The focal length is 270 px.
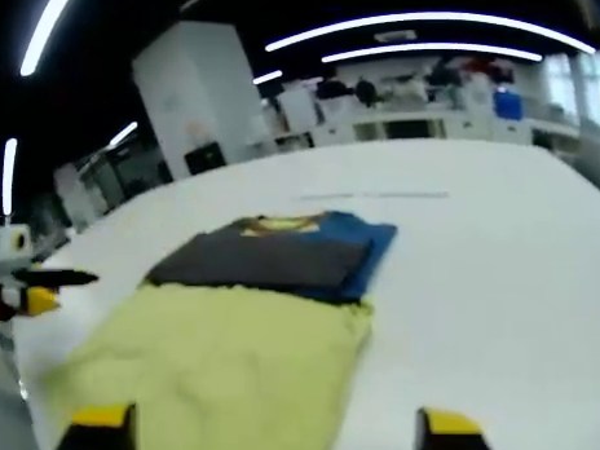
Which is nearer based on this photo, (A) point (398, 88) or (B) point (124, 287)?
(B) point (124, 287)

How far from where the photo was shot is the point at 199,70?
8.150 ft

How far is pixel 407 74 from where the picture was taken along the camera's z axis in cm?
516.5

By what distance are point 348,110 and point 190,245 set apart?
2.277 m

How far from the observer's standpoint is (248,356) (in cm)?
19.9

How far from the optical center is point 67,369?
217mm

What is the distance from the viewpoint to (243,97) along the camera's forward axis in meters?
3.047

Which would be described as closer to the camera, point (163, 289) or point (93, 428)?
point (93, 428)

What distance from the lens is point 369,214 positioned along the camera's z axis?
1.336ft

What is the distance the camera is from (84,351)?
0.243m

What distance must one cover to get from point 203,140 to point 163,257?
2680 millimetres

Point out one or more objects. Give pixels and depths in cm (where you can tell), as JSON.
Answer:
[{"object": "bare table", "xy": [517, 286]}, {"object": "garment", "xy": [277, 256], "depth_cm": 33.0}, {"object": "cloth", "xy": [219, 389], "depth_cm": 17.2}]

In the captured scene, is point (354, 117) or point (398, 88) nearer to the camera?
point (354, 117)

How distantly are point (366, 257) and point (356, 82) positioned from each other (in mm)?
6321

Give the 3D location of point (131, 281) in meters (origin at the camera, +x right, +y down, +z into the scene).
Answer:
(-0.298, 0.089, 0.407)

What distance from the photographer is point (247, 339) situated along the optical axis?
0.219 meters

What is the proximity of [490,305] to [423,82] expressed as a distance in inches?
253.58

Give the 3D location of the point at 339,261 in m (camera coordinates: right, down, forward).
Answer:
(0.042, 0.038, 0.285)
